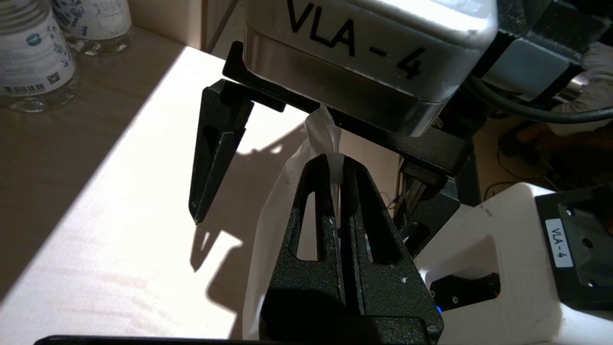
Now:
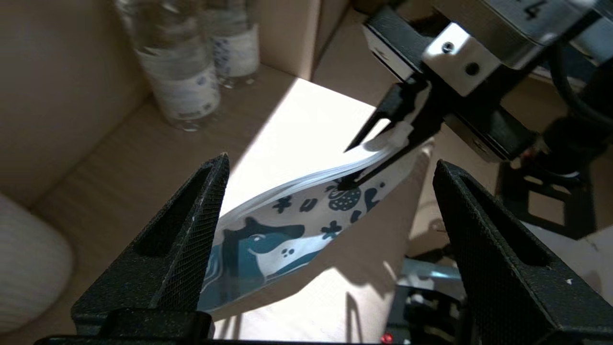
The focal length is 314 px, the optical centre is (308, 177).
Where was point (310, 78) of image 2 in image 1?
[202, 47]
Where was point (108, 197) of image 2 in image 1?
out of view
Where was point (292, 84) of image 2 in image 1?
[180, 53]
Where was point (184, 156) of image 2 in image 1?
[23, 148]
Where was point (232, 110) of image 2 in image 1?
[98, 84]
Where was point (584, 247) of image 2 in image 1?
[479, 214]
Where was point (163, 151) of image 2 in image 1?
out of view
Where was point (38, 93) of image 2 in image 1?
out of view
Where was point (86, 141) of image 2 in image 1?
out of view
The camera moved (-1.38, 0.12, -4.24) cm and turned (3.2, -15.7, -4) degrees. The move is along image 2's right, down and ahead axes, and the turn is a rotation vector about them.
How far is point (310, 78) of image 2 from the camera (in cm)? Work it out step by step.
Same point in image 1: (202, 47)
Lens distortion: small
Without the rotation = (202, 47) rotated by (-3.2, 15.7, 4) degrees = (301, 69)
Disparity in x = 301 - 310 = -9 px, too small to triangulate
Estimated depth ≈ 42.3 cm
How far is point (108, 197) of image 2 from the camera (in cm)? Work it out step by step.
Same point in image 1: out of view, so can't triangulate
Estimated depth ≈ 30.8 cm
